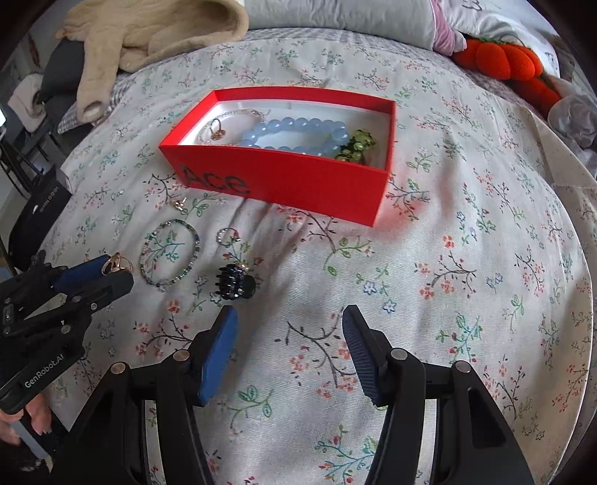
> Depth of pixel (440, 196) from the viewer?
16.5 centimetres or so.
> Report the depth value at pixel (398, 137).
Close to 20.1 centimetres.
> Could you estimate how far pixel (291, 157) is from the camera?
That's 12.6 centimetres.
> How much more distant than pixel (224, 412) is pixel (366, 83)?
I'd say 18.4 centimetres.
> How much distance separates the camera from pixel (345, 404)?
Depth: 10.6 centimetres.
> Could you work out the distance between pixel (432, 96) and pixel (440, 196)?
Somewhere around 25.5 centimetres.
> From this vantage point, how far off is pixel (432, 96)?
26.3 centimetres, roughly.
